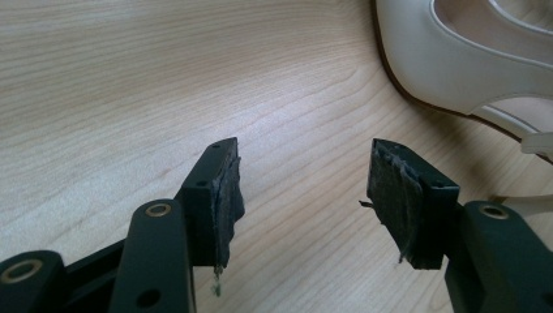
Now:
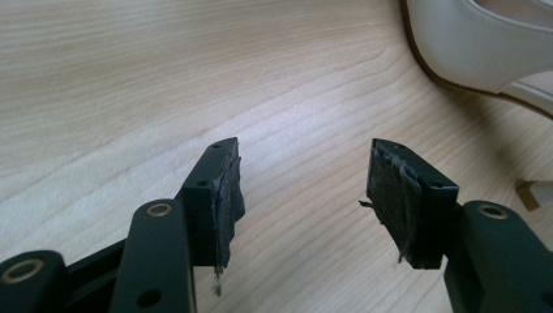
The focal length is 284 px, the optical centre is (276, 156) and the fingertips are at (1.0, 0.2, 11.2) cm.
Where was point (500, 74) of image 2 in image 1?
[471, 96]
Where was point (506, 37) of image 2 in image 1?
[475, 61]
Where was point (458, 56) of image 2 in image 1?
[430, 77]
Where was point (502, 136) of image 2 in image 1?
[475, 151]
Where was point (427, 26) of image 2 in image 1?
[398, 46]
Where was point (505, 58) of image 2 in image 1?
[475, 82]
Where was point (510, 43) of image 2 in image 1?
[479, 68]
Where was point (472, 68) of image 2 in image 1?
[445, 89]
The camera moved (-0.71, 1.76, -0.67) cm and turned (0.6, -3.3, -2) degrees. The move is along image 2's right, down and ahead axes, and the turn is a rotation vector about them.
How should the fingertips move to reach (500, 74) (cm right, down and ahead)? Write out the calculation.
Match in image 1: (471, 96)
Lens distortion: small
Corrected for the turn = (471, 96) rotated by (-0.6, 3.3, 2) degrees = (498, 104)
Parallax in y = 104 - 74 = 30 px
Pixels from centre = 104 - 156 = -52 px
Depth = (focal length * move down - pixels from centre * move ahead) / parallax = (284 * 1.76 - (-52) * (-0.67)) / 30 = (499.84 - 34.84) / 30 = 465 / 30 = 15.5 cm
Right of the camera ~ 12.4 cm
Down from the camera ~ -4.6 cm
Offset = (right, down, depth) - fingertips = (12.4, -4.6, 15.5) - (1.0, 0.2, 11.2) = (11.4, -4.8, 4.3) cm
Would closing now pinch that exact spot? no
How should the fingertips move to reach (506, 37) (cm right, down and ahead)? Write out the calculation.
Match in image 1: (475, 61)
Lens distortion: small
Corrected for the turn = (475, 61) rotated by (-0.6, 3.3, 2) degrees = (503, 68)
Parallax in y = 68 - 37 = 31 px
Pixels from centre = 68 - 156 = -88 px
Depth = (focal length * move down - pixels from centre * move ahead) / parallax = (284 * 1.76 - (-88) * (-0.67)) / 31 = (499.84 - 58.96) / 31 = 440.88 / 31 = 14.2 cm
Right of the camera = (x - centre x) * depth / focal length = (506 - 276) * 14.2 / 284 = 11.5 cm
Down from the camera = (y - centre y) * depth / focal length = (37 - 156) * 14.2 / 284 = -6.0 cm
Offset = (right, down, depth) - fingertips = (11.5, -6.0, 14.2) - (1.0, 0.2, 11.2) = (10.5, -6.2, 3.0) cm
Would closing now pinch that exact spot? no
